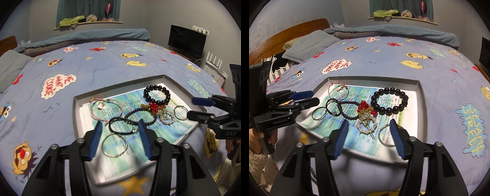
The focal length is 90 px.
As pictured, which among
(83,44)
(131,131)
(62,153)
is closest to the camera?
(62,153)

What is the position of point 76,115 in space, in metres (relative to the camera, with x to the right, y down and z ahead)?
(-0.093, 0.037, 0.181)

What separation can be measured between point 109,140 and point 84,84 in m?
0.208

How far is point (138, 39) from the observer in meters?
1.038

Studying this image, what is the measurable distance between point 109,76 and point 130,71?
0.090m

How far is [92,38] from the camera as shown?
2.866ft

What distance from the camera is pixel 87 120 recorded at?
0.624 ft

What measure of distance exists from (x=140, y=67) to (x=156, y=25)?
6.878 ft

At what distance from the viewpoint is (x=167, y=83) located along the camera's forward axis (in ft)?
0.935

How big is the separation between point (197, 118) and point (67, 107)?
0.938 ft

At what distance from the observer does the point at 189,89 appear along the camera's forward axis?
0.966ft

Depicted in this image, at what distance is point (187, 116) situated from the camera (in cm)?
13.1

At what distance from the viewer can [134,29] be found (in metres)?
1.008

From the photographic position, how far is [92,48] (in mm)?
653

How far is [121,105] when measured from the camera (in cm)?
22.7

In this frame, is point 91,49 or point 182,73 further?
point 91,49

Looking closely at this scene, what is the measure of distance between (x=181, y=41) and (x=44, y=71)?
1.807 meters

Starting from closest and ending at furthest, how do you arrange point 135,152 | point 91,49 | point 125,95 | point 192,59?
point 135,152, point 125,95, point 91,49, point 192,59

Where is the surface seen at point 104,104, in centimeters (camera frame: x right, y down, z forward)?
(-4.0, 1.5, 22.9)

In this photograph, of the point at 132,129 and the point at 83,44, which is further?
the point at 83,44

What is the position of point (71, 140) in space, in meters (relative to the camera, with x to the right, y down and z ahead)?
(-0.098, 0.085, 0.155)

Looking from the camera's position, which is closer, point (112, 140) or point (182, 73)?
point (112, 140)

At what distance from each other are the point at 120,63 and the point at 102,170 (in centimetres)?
41.2
